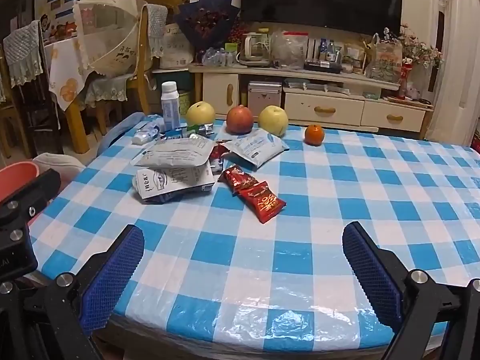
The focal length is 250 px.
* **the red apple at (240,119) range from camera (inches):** 24.7
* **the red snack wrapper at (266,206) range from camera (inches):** 15.2
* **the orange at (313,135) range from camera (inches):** 23.4
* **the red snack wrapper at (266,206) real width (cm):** 4.1
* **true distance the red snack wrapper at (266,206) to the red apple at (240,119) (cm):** 30.3
